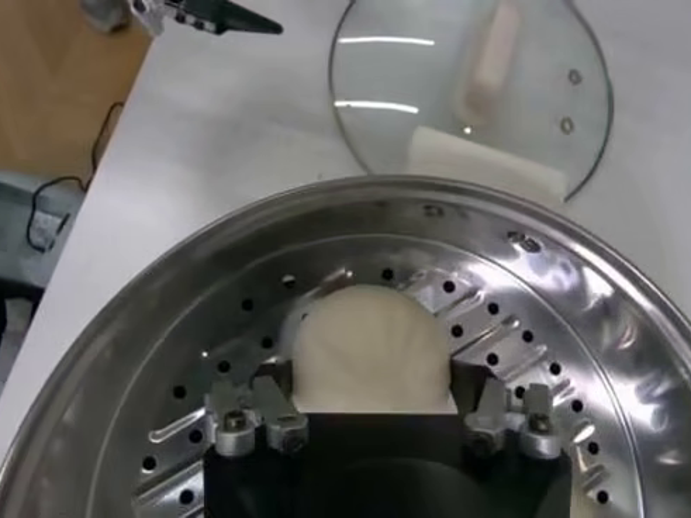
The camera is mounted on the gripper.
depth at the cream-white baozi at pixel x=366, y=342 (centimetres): 23.1
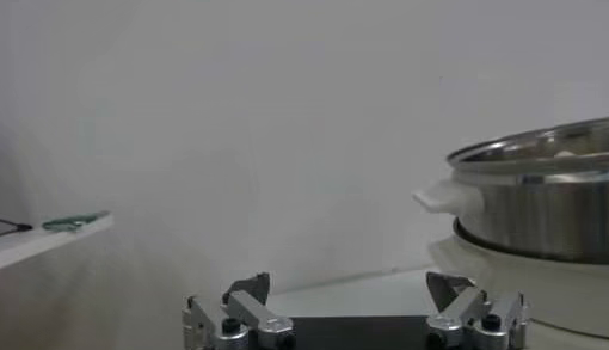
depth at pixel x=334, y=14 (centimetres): 66.9
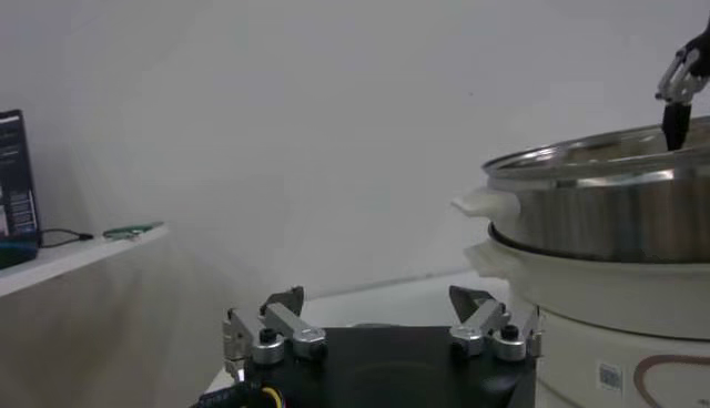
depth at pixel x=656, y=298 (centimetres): 24.4
